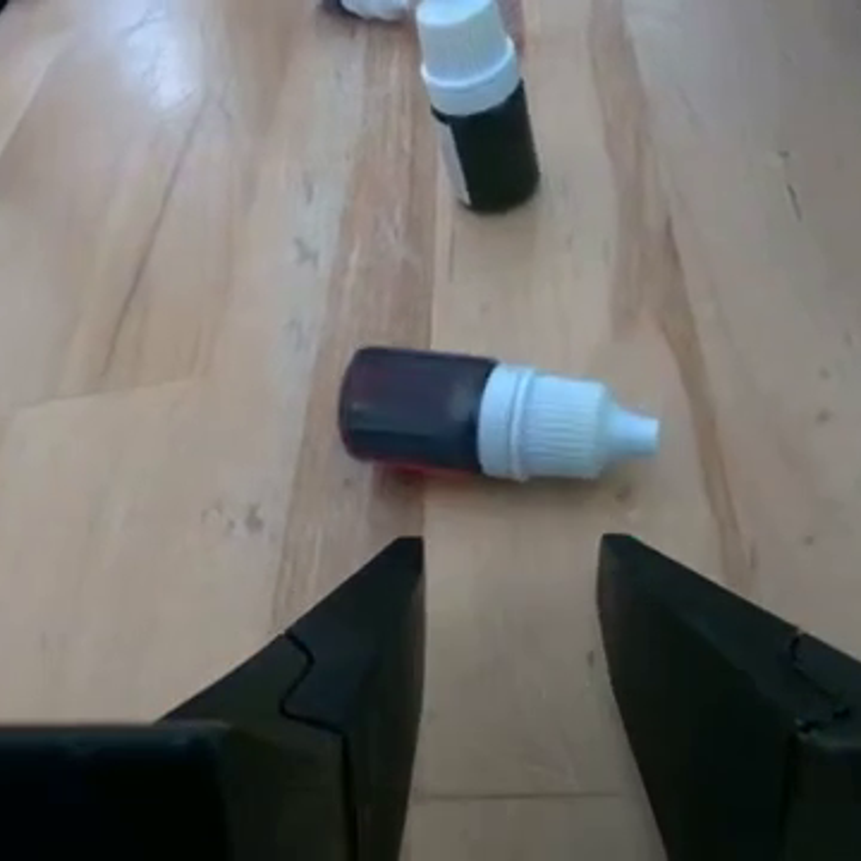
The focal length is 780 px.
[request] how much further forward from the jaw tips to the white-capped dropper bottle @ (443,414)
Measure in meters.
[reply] 0.017m
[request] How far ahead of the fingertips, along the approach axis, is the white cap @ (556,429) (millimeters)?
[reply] 9mm
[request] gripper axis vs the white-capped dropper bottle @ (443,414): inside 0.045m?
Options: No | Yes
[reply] Yes
